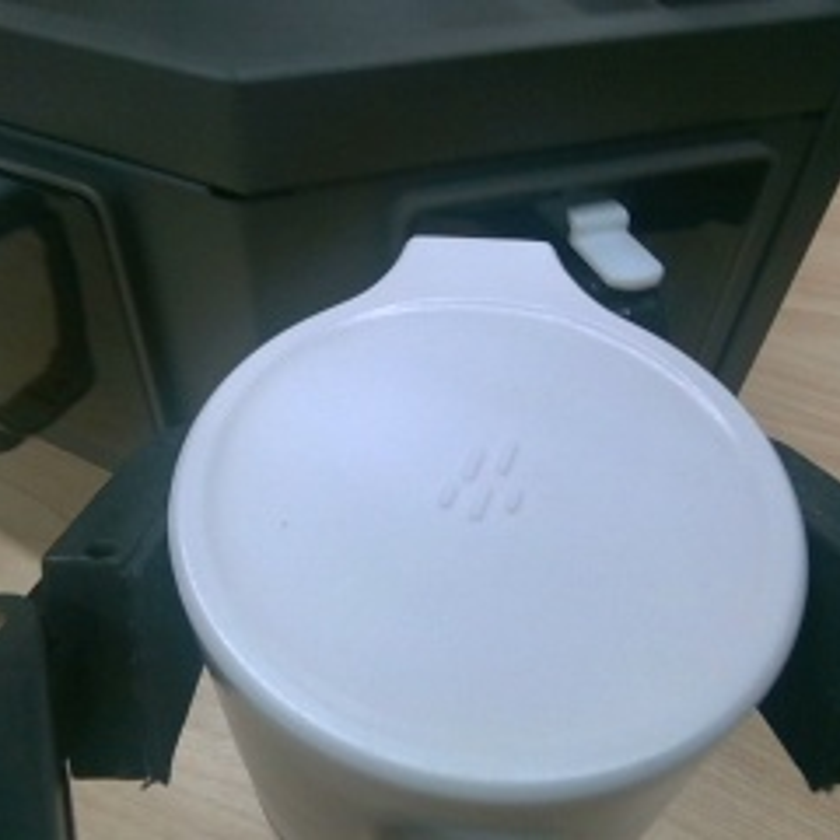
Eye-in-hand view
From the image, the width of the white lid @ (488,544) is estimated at 58 mm.
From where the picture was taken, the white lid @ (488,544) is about 67 mm away.
